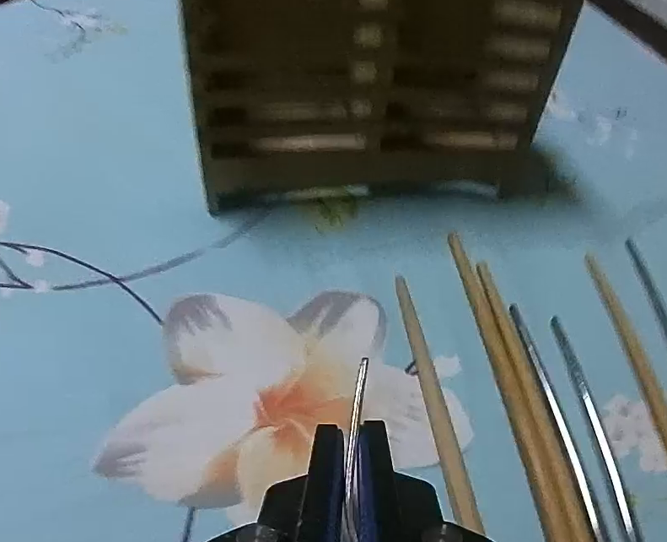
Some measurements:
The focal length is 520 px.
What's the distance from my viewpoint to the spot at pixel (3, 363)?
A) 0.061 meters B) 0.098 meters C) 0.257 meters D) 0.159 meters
D
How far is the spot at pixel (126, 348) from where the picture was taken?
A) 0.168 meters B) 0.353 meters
A
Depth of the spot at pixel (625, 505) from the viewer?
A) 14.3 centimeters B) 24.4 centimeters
A
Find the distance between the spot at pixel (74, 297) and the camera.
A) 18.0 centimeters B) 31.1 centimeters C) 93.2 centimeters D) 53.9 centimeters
A
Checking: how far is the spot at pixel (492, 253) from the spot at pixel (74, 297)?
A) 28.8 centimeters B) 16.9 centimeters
B
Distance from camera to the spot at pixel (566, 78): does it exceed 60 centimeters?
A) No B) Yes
A
